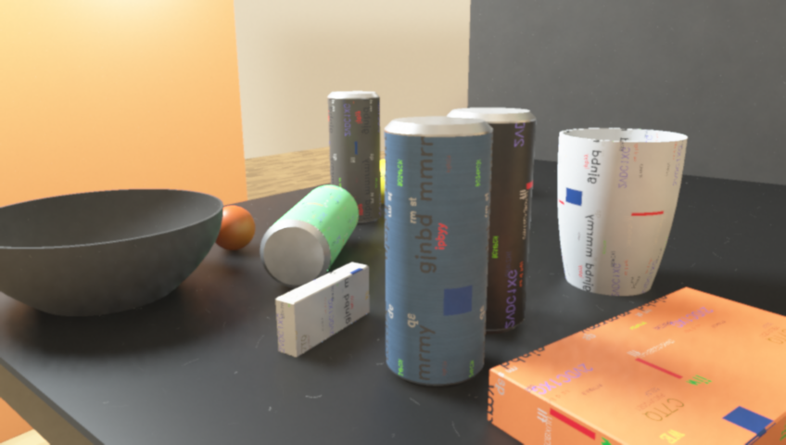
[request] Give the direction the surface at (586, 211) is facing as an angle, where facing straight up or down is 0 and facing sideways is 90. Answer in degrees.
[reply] Approx. 85°
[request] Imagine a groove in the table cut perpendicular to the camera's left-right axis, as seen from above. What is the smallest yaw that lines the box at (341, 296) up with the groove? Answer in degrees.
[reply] Approx. 32°
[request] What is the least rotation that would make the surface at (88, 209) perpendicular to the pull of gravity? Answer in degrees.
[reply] Approx. 73°
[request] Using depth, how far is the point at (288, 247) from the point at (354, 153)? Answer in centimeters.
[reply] Approx. 19 centimeters
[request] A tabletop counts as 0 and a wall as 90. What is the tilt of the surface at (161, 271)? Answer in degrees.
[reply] Approx. 58°
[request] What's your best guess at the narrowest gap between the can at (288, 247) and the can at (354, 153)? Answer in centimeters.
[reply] Approx. 5 centimeters
